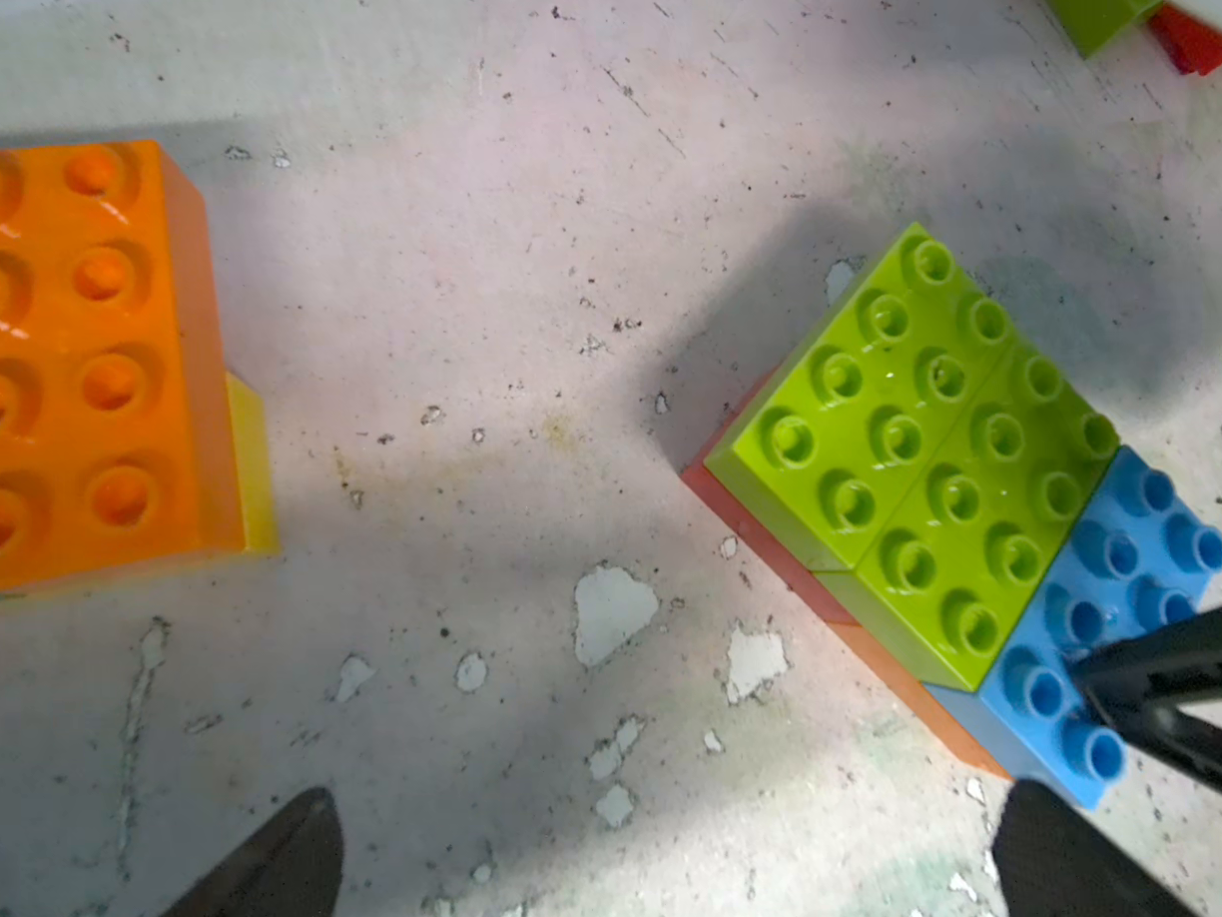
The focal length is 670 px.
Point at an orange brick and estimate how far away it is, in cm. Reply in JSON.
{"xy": [89, 471], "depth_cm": 9.9}
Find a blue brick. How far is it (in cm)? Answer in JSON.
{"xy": [1141, 558], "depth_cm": 13.4}
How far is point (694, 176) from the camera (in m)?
0.17
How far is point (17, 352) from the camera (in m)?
0.10
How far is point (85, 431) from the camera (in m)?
0.10
